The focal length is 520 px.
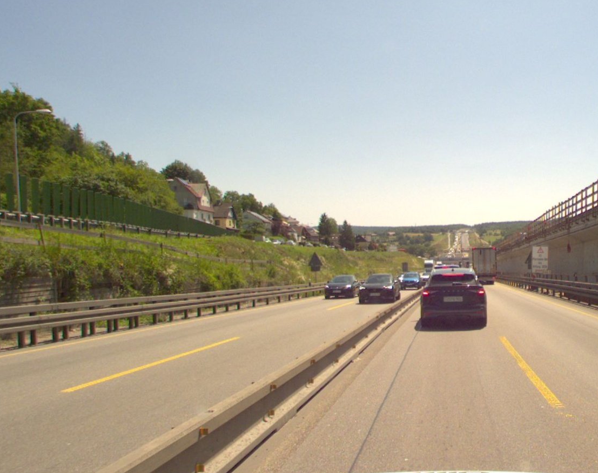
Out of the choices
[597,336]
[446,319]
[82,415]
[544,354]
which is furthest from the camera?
[446,319]

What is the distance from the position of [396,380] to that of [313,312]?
46.9ft

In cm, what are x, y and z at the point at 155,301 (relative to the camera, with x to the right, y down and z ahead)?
(-507, 253, 2199)

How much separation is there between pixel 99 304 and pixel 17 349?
300 centimetres

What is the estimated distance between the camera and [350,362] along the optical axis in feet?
29.4

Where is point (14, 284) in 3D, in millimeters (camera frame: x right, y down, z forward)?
(-6818, 1275, 15663)

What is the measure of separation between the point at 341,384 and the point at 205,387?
6.16ft

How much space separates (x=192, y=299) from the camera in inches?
985

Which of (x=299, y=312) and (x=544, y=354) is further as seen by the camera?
(x=299, y=312)

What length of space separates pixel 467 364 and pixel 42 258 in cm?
1230

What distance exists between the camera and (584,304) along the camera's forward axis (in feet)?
63.5

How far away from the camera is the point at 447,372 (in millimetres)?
7492

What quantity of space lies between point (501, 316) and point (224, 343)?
854 centimetres

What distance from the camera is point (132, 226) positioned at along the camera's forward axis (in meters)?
30.1

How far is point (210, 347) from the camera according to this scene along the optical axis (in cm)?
1185

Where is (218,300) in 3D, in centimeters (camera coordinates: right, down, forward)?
(-295, 263, 2286)

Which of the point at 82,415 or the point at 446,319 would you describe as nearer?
the point at 82,415

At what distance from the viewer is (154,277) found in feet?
71.3

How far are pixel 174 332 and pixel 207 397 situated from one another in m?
8.80

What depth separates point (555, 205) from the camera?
37785mm

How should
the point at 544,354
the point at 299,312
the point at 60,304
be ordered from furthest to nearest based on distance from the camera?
the point at 299,312
the point at 60,304
the point at 544,354

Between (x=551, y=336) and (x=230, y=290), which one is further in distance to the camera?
(x=230, y=290)

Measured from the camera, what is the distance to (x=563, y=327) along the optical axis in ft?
39.2
